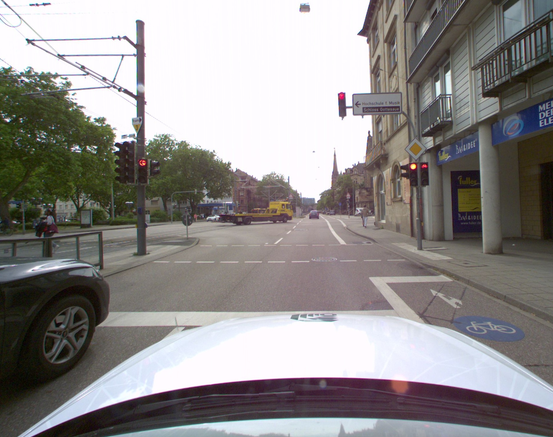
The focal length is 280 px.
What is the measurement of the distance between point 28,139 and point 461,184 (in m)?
37.4

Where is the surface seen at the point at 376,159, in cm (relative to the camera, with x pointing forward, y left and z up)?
(1767, -659, 379)

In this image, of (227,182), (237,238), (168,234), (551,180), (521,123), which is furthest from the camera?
(227,182)

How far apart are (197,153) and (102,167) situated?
111 feet

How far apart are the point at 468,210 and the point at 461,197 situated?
66 cm

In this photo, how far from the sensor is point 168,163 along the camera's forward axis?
7176 centimetres

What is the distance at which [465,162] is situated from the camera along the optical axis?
11213 mm

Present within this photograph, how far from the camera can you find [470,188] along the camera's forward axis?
11262 mm

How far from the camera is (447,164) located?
1135 centimetres

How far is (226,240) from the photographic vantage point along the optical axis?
15091mm

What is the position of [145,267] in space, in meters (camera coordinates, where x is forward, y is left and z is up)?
(8.04, 3.44, -1.28)

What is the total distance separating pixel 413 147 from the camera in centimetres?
944

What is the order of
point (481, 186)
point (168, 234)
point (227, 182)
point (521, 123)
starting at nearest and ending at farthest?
1. point (521, 123)
2. point (481, 186)
3. point (168, 234)
4. point (227, 182)

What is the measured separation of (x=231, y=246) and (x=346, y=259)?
5556 millimetres

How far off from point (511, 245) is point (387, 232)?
7.00m

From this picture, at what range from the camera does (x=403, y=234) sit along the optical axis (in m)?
13.8

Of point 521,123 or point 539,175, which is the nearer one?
point 521,123

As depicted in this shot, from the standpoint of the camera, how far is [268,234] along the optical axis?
18602mm

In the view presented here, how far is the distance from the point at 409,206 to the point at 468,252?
17.9 ft

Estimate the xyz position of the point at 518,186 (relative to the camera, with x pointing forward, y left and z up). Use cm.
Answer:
(1089, -1035, 132)

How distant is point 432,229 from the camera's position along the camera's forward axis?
37.8 ft

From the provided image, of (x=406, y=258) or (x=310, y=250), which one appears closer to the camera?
(x=406, y=258)

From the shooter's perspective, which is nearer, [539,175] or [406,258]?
[406,258]
